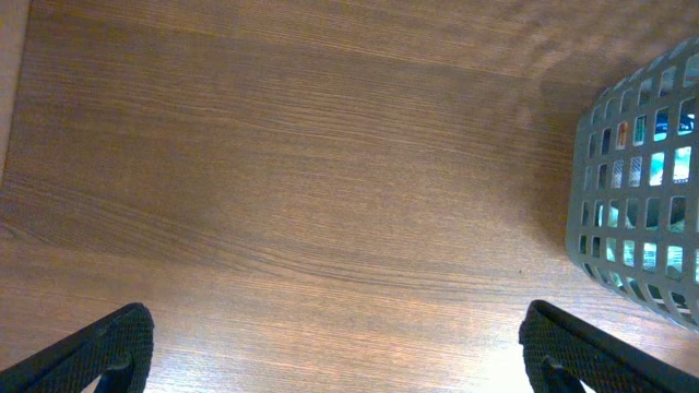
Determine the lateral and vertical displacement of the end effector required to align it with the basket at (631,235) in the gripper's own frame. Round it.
0.24 metres to the right, 0.09 metres down.
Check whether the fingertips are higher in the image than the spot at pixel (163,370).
Yes.
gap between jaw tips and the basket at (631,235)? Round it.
Roughly 0.32 metres.
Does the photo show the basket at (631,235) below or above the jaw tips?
Above.
